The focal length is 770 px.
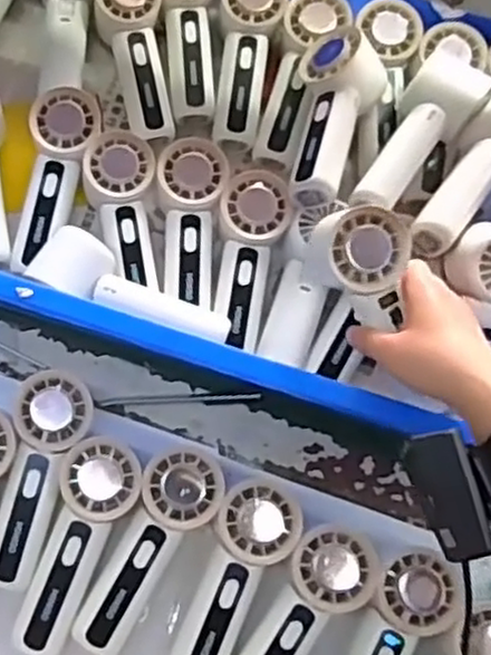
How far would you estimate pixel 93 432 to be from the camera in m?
0.584

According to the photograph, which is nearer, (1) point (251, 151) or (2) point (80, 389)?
(2) point (80, 389)

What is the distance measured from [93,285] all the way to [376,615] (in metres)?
0.309

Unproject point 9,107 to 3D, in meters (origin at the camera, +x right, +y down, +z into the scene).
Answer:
(-0.211, -0.197, 0.664)

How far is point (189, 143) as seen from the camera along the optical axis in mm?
637

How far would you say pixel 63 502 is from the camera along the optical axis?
54.2 centimetres

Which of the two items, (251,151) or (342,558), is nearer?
(342,558)

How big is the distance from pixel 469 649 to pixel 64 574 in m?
0.281

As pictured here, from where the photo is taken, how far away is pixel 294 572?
1.795 feet

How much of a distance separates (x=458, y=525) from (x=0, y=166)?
18.04 inches

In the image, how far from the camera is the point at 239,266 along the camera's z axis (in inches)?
24.41

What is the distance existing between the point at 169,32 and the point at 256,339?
29.6 centimetres

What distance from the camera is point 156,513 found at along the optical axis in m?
0.540

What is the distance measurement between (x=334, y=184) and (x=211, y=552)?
0.293 meters

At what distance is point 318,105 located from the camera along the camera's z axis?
2.122ft

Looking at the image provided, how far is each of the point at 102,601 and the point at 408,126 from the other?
0.431 metres

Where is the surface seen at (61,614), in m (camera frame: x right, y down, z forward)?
(-0.130, 0.203, 0.531)

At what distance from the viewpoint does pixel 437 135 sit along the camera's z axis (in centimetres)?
65.7

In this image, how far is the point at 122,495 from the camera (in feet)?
1.763

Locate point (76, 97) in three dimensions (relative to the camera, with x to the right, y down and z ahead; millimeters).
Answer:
(-142, -192, 628)
